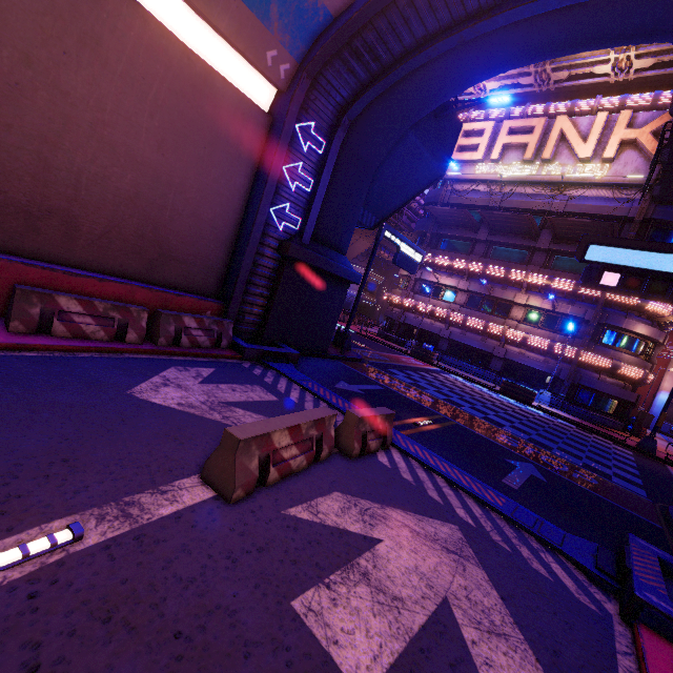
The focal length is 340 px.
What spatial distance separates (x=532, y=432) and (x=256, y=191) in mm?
14860

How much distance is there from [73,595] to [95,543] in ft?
1.72

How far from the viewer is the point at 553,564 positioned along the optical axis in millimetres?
5324

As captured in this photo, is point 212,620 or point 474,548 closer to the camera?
point 212,620

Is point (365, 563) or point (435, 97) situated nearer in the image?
point (365, 563)

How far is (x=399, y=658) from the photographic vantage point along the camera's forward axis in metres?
3.03

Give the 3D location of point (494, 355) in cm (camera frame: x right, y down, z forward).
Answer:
(1348, 166, 2867)

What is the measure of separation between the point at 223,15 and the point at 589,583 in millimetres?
14385

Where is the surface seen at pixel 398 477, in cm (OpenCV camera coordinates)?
(117, 269, 641)

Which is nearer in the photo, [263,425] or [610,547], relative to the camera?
[263,425]

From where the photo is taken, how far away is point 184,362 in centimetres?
870

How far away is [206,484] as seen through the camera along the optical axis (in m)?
4.43

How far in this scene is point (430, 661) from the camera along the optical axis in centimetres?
310

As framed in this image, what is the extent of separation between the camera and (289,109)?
10664 millimetres

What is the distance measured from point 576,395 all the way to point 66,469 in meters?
30.1

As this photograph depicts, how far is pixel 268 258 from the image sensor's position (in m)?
12.1

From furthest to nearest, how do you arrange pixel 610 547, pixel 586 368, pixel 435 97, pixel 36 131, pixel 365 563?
pixel 586 368 > pixel 435 97 > pixel 36 131 > pixel 610 547 > pixel 365 563

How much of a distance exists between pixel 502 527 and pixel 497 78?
1394 inches

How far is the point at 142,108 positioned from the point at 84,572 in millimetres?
9924

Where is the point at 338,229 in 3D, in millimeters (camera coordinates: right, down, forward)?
(67, -4512, 14227)

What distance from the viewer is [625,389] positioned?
24.4 meters

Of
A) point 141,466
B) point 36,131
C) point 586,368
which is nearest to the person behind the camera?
point 141,466

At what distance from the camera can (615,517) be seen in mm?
8141
